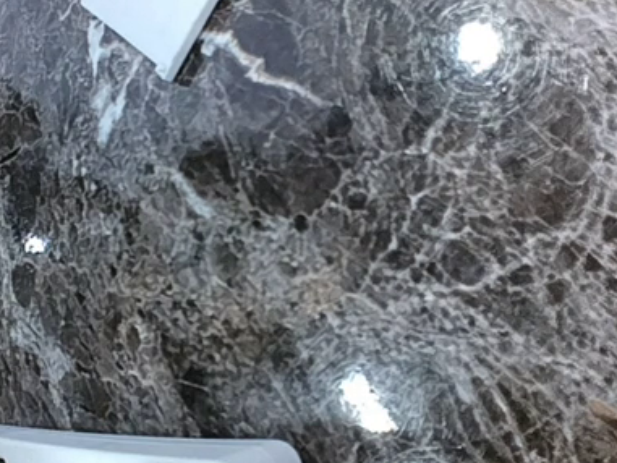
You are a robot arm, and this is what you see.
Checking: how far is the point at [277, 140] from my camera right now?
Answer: 11.3 cm
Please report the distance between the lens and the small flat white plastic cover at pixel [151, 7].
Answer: 13.7 cm
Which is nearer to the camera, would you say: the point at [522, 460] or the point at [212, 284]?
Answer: The point at [522, 460]
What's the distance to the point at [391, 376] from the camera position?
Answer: 9.5 cm
